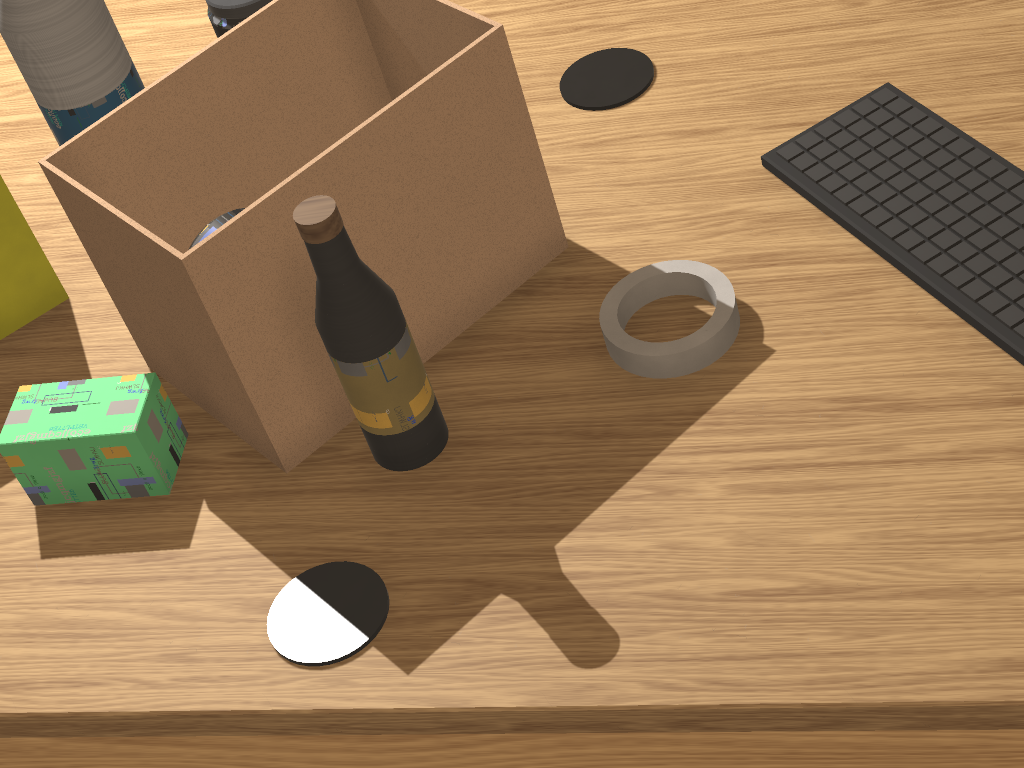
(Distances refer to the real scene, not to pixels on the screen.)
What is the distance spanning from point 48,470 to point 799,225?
0.61 metres

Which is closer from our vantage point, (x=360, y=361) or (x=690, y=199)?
(x=360, y=361)

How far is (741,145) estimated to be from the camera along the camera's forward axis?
154.4cm

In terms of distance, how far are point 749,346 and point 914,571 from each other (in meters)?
0.25

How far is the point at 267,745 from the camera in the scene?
226.6 centimetres

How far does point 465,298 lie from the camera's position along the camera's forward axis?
145.2 cm

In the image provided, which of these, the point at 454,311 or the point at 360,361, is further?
the point at 454,311

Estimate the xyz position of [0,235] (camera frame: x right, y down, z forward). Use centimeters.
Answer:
(-42.9, -12.5, 155.4)

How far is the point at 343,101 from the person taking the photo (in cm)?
154.4

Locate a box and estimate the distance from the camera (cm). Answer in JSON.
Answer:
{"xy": [93, 439], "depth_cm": 137.9}

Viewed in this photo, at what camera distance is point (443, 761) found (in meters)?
2.19

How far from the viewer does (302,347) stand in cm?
135.9

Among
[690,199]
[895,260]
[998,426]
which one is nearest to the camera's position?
[998,426]

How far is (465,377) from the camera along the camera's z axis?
4.687 ft

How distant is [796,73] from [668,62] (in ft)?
0.40

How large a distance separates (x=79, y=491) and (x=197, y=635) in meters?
0.19

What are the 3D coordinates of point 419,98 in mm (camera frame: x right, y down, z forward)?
(-67, -205, 1333)

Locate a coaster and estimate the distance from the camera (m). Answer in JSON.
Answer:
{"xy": [606, 79], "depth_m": 1.649}

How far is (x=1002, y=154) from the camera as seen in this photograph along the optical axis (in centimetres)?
145.8
